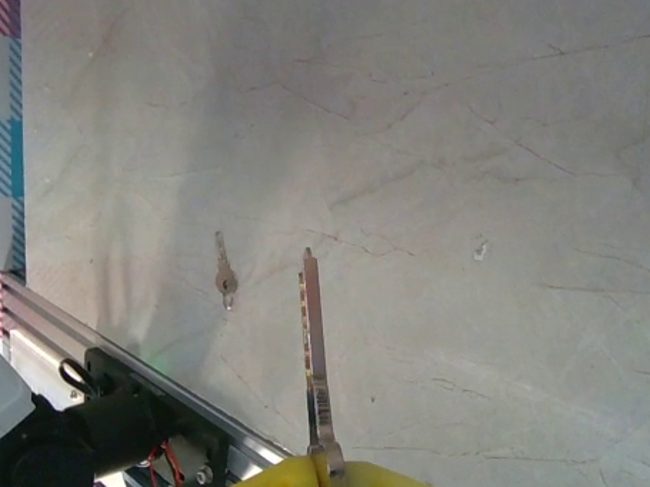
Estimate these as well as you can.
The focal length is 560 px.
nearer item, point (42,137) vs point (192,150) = Point (192,150).
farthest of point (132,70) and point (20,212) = Point (20,212).
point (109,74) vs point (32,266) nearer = Point (109,74).
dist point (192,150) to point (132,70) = 10 centimeters.
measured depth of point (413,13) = 28 centimeters.
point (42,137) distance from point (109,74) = 14 centimeters.
